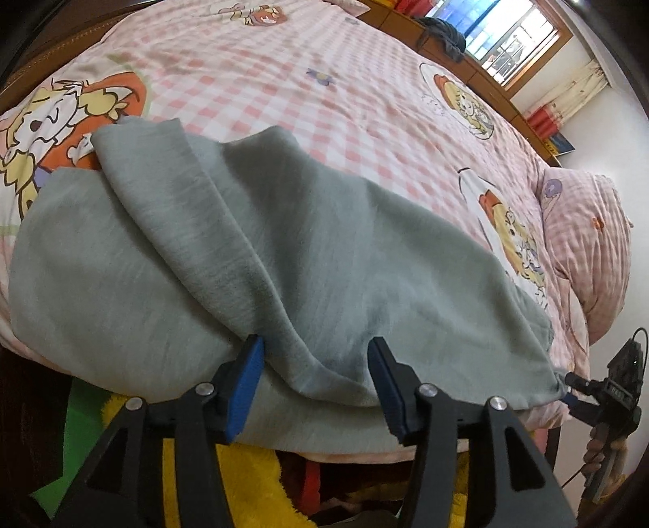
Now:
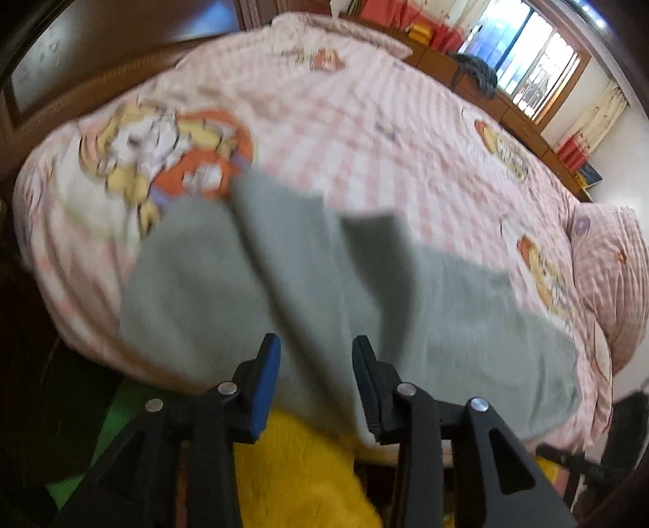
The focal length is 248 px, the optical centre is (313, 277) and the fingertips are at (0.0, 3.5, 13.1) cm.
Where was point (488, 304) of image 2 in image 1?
[436, 253]
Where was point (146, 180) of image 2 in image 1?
[34, 161]
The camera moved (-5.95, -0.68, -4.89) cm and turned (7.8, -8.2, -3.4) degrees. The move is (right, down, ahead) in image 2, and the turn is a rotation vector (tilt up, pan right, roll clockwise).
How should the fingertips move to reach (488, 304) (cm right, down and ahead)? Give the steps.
Same point in image 1: (436, 253)
Lens distortion: too large to triangulate
Estimated depth ≈ 23.3 cm
Right of the camera ≈ 20.1 cm
Down from the camera ≈ 3.1 cm
From the fingertips = (right, down, depth) − fingertips = (20.1, 3.1, 23.3) − (0.0, 3.5, 13.1) = (20.1, -0.4, 10.2) cm
Would the fingertips close on that exact spot? no
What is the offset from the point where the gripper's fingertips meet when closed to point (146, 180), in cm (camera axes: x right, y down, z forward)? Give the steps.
Same point in image 1: (34, 161)
Lens distortion: too large to triangulate
Estimated depth ≈ 17.0 cm
Right of the camera ≈ -14.8 cm
Down from the camera ≈ -8.5 cm
From the fingertips = (right, down, depth) − fingertips = (-14.8, -8.5, 17.0) − (0.0, 3.5, 13.1) = (-14.8, -12.0, 3.9) cm
Would the fingertips close on that exact spot? no
